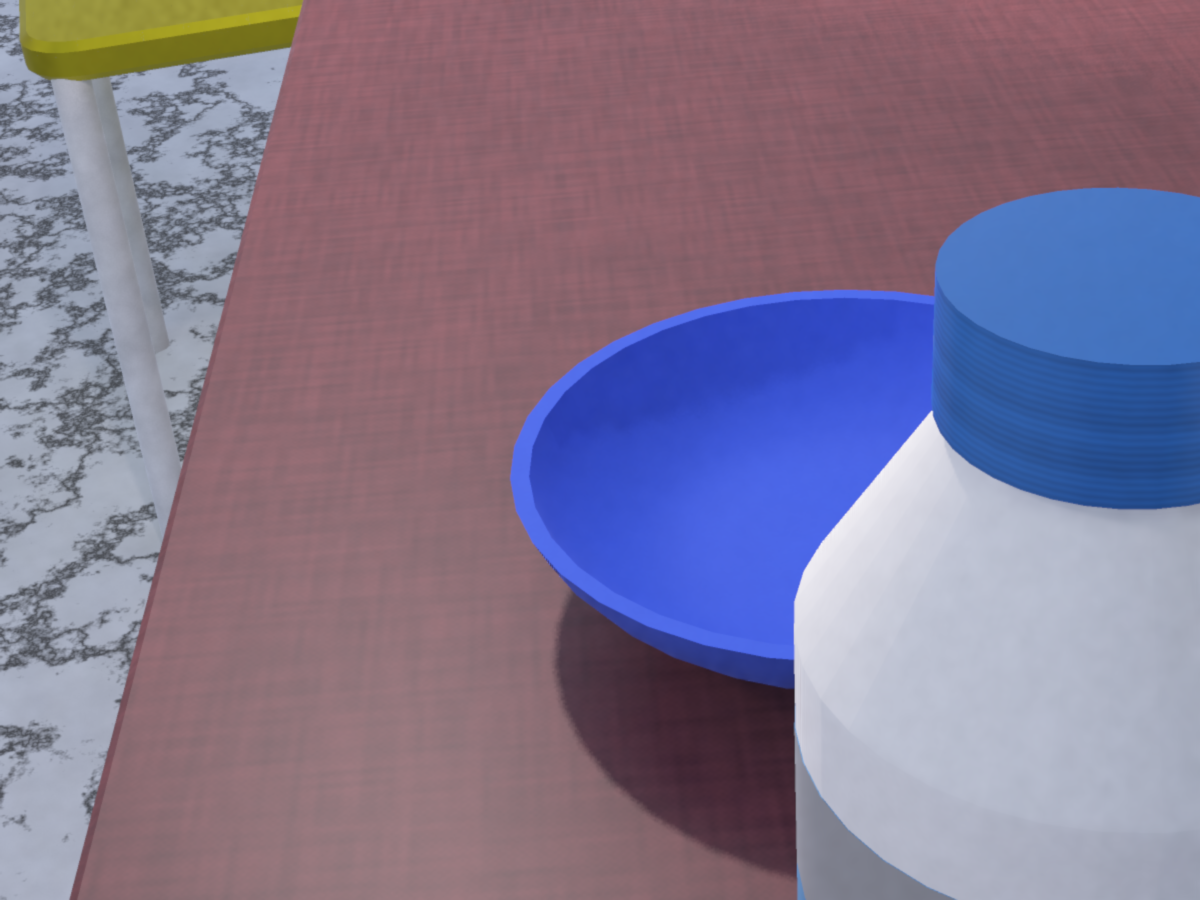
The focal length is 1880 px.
Is the spot at [1065, 555] less than 24 cm out from the lens? -> yes
how far is the spot at [1065, 555] from the spot at [1041, 380] in real life
Report lengths in cm. Reply in plain English. -> They're about 1.5 cm apart.
For this image, determine the depth of the spot at [1041, 380]. Report lengths in cm. Reply in plain English. -> The depth is 14.2 cm.
Next, the distance between the spot at [944, 416] and the spot at [1008, 579]. Report lengths in cm. Reply in plain English. -> Estimated: 1.4 cm.
Next: the spot at [669, 136] or the spot at [1008, 579], which is closer to the camera? Reply in plain English. -> The spot at [1008, 579] is the nearer one.
